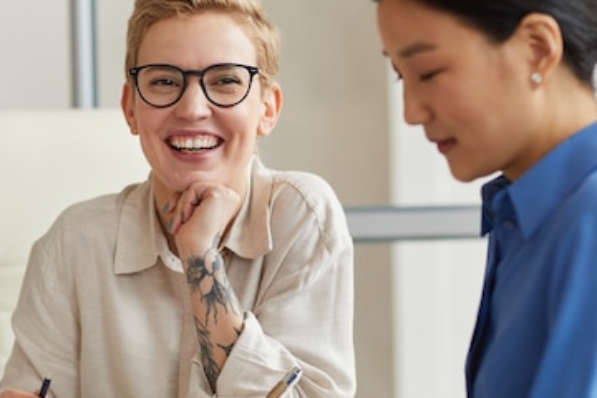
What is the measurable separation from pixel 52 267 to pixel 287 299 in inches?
12.6

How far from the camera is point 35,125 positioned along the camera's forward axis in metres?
2.27

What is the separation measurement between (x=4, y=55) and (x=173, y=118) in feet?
7.90

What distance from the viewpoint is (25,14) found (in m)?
4.16

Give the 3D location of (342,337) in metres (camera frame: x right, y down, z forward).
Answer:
(0.06, 0.17, 1.86)

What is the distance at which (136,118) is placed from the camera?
1.92 metres

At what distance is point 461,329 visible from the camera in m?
3.53

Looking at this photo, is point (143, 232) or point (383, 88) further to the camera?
point (383, 88)

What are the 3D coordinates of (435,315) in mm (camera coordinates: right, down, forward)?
(325, 278, 3532)

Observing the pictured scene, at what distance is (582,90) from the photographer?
135 cm

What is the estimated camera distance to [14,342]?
2.09 metres

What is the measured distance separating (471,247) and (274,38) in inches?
62.3

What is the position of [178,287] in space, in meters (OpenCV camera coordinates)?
(-0.15, 0.11, 1.89)

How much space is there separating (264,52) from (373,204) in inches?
60.2

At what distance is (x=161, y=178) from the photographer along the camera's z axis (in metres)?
1.92

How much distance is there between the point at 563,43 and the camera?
1.30m

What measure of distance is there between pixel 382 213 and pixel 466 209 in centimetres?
19

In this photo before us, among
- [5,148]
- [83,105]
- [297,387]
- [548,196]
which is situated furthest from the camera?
[83,105]

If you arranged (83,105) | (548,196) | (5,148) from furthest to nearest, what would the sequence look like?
(83,105)
(5,148)
(548,196)

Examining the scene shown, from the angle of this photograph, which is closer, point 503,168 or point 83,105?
point 503,168

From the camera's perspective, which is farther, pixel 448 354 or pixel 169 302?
pixel 448 354

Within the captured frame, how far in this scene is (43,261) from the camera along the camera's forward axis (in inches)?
75.7

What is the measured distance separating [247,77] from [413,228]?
57.8 inches
